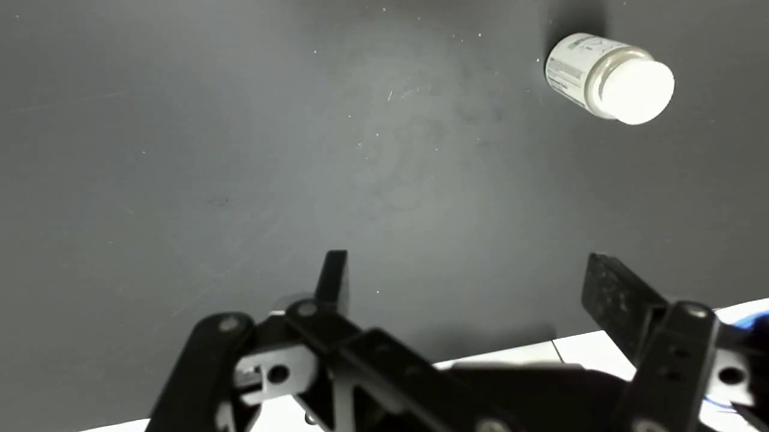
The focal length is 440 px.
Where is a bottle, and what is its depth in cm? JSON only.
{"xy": [580, 68], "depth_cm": 31.8}
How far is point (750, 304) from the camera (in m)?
0.541
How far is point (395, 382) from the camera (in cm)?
8.2
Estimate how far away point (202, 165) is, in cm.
40.8
